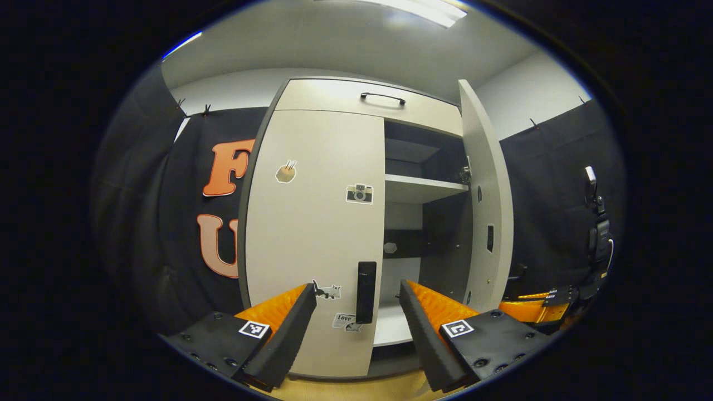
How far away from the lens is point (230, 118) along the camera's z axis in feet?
2.284

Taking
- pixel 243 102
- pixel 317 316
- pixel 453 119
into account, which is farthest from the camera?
pixel 243 102

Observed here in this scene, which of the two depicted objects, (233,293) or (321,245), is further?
(233,293)

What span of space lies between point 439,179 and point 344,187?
393 mm

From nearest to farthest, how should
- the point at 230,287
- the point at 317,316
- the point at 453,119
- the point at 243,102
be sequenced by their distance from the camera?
the point at 317,316 < the point at 453,119 < the point at 230,287 < the point at 243,102

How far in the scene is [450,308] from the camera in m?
0.084

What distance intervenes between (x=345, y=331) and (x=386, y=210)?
445mm

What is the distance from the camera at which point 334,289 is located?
0.907 ft

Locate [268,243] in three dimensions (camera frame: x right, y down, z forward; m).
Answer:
(-0.151, 0.080, 0.276)

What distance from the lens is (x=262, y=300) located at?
25.2 centimetres

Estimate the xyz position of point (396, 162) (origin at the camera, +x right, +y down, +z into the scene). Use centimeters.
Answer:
(16.0, -17.7, 66.2)

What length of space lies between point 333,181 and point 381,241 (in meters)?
0.148

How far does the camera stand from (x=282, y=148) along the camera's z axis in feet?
1.022

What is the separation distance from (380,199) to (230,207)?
0.676m

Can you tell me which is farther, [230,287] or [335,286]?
[230,287]

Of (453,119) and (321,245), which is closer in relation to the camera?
(321,245)

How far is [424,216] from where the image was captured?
61.1cm

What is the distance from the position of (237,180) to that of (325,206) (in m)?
0.615

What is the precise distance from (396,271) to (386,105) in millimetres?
607

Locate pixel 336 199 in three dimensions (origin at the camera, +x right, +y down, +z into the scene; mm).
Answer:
(-33, -7, 307)

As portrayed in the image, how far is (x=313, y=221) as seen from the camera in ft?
0.968

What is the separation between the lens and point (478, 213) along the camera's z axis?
316 millimetres

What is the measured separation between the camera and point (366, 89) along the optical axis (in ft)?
1.215
